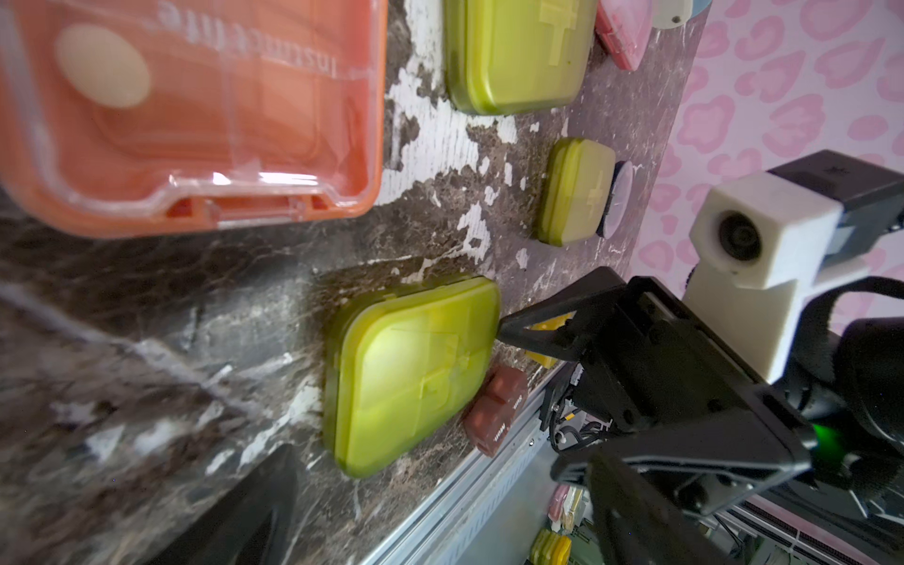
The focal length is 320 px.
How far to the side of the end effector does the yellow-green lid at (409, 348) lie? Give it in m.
It comes to 0.012 m left.
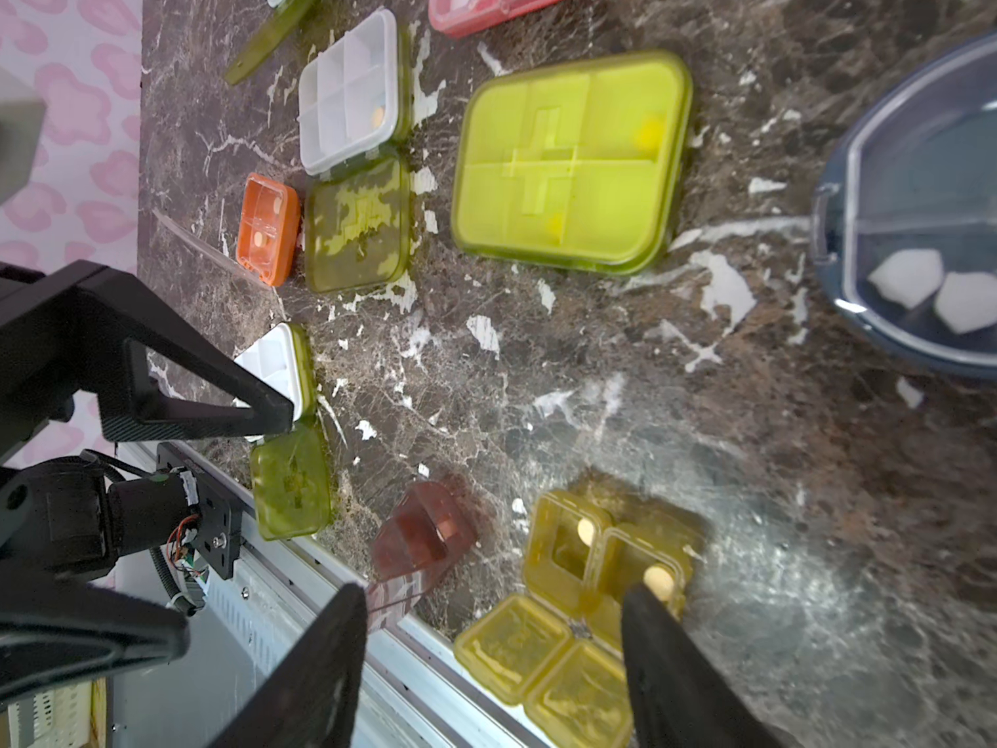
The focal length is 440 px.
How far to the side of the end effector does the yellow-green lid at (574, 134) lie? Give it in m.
It comes to 0.030 m right.
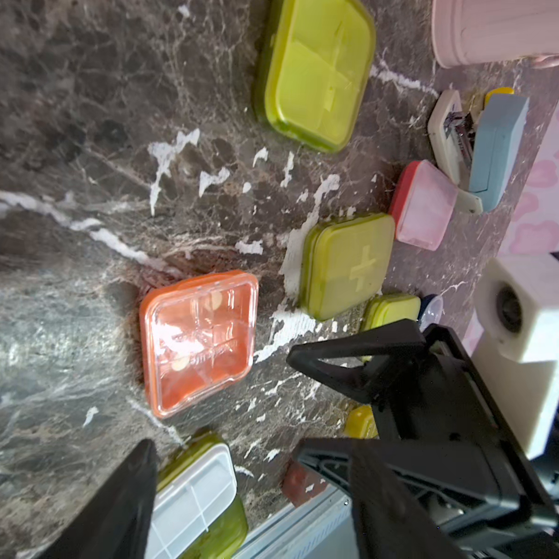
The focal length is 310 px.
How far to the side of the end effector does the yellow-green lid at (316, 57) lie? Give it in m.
It comes to 0.033 m right.
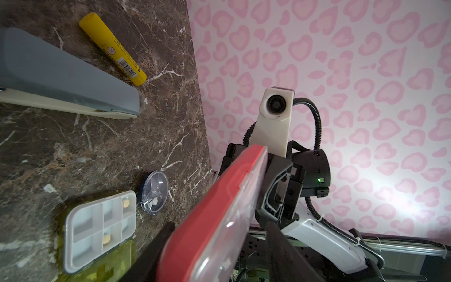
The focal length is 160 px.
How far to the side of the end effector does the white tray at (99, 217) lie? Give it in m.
It comes to 0.150 m left.
